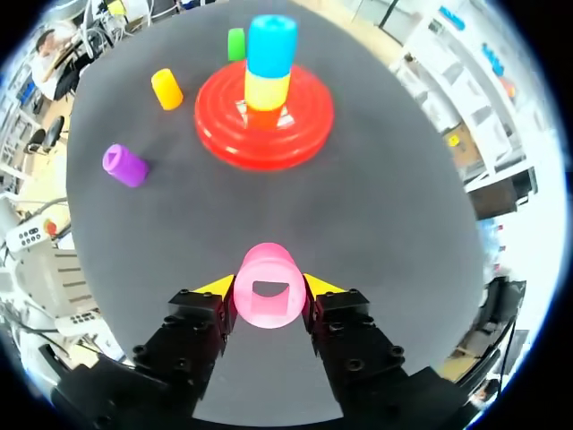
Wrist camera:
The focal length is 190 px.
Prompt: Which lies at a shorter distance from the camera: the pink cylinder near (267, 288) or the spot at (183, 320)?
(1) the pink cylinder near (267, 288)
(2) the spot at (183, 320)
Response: 2

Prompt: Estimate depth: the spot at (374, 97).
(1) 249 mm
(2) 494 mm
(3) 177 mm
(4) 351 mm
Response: 1

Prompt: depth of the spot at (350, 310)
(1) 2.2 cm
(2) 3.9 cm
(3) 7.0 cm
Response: 3

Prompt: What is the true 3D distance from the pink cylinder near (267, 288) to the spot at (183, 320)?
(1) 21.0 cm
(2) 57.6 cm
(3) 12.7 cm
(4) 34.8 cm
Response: 3

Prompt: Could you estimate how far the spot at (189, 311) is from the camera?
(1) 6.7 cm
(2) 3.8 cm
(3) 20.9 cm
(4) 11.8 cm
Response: 1

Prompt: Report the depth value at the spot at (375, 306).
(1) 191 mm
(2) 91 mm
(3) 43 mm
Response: 1

